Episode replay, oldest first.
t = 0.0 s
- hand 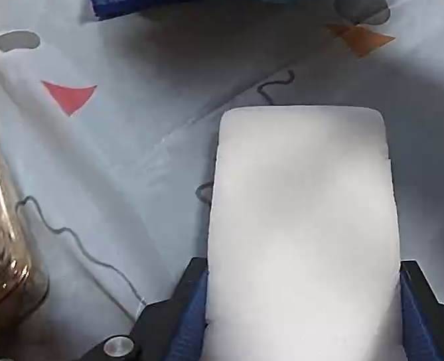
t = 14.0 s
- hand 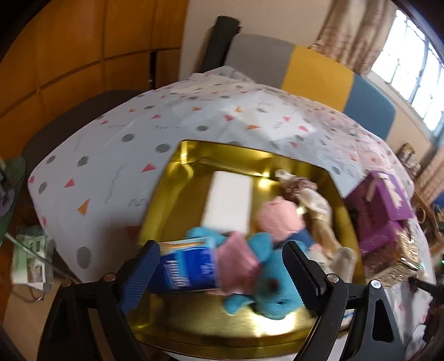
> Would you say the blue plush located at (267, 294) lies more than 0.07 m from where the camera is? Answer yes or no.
Yes.
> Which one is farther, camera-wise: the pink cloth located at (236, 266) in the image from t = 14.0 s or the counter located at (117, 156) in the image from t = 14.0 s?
The counter.
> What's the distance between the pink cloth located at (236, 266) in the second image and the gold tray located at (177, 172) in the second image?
About 0.183 m.
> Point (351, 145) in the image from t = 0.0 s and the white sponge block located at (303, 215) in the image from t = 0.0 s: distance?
About 0.029 m.
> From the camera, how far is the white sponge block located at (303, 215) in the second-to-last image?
About 0.122 m.
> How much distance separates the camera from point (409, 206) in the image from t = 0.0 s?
About 0.140 m.
